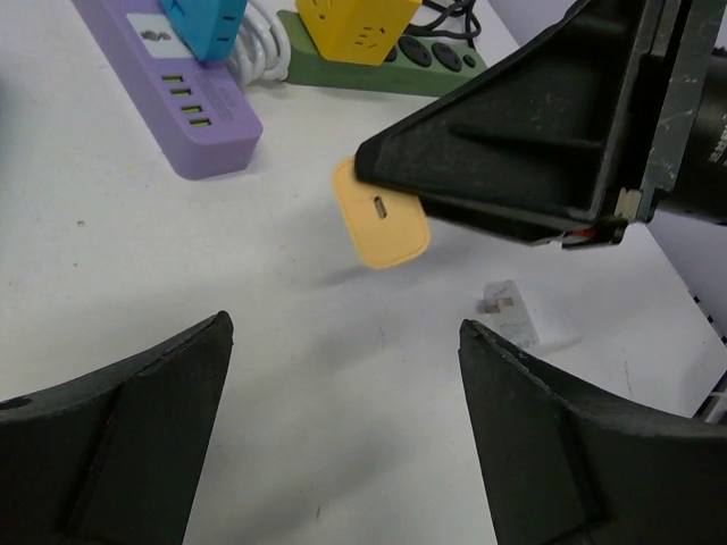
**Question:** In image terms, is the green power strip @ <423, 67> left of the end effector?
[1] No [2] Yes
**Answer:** 1

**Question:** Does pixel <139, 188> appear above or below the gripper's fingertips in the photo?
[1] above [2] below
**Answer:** 1

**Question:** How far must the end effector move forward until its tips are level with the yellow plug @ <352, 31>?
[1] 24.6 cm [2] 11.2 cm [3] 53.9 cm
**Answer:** 1

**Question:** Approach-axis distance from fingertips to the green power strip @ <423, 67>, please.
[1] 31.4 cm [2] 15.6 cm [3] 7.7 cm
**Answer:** 1

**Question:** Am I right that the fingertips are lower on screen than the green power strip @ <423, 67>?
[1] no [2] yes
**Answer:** 2

